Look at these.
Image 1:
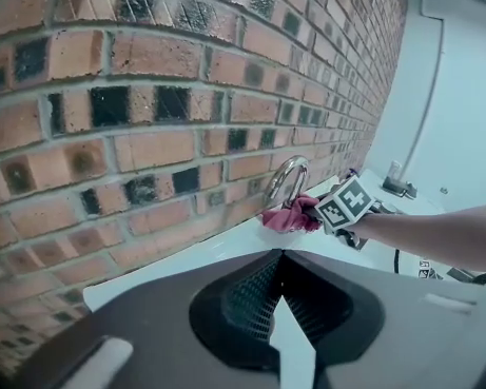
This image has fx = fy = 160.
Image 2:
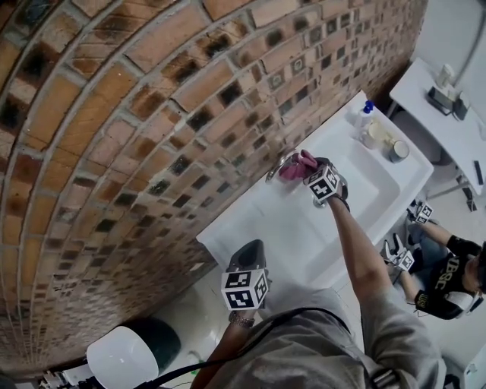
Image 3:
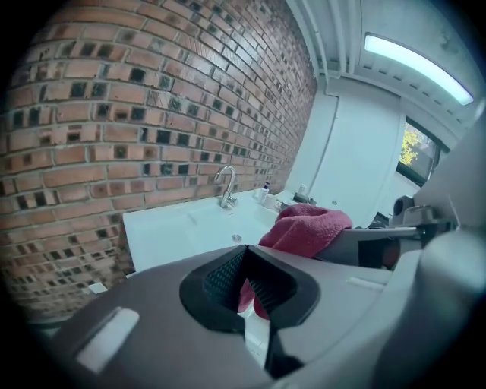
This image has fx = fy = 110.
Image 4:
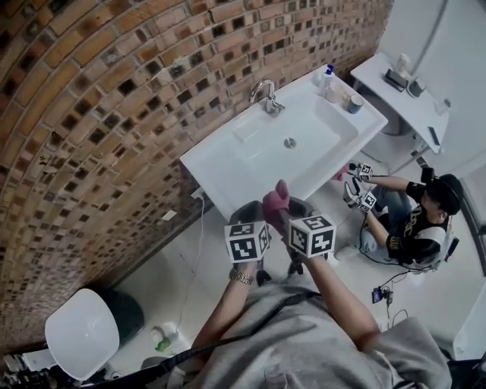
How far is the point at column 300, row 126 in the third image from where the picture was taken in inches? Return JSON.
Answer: {"value_in": 48}
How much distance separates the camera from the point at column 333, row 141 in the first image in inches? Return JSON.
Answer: {"value_in": 21}
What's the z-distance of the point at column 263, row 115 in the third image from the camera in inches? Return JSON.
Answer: {"value_in": 26}
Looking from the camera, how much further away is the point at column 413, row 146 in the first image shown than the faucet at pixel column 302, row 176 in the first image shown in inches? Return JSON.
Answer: {"value_in": 18}
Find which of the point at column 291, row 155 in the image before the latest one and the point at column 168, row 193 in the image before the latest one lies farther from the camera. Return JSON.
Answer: {"value": "point at column 291, row 155 in the image before the latest one"}
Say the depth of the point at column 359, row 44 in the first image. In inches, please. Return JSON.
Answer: {"value_in": 12}
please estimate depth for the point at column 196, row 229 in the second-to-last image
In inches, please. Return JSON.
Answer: {"value_in": 18}
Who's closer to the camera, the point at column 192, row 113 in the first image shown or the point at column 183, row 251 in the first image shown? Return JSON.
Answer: {"value": "point at column 192, row 113 in the first image shown"}
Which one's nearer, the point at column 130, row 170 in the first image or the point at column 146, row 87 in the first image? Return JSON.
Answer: {"value": "point at column 146, row 87 in the first image"}
